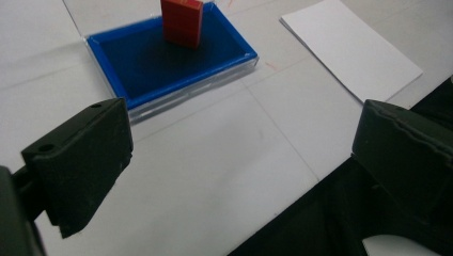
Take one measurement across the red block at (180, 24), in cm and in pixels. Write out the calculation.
Physical size ≈ 3.2 cm
Endpoints: (163, 24), (200, 24)
Size in pixels = 200 - 163 = 37 px
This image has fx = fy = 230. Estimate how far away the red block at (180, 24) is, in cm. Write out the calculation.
Depth = focal length * physical size / size in pixels = 230 * 3.2 / 37 = 19.9 cm
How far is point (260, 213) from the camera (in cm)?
17.4
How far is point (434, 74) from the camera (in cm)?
28.2
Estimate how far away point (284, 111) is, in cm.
22.0
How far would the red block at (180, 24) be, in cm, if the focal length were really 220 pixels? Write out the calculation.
Depth = focal length * physical size / size in pixels = 220 * 3.2 / 37 = 19.0 cm
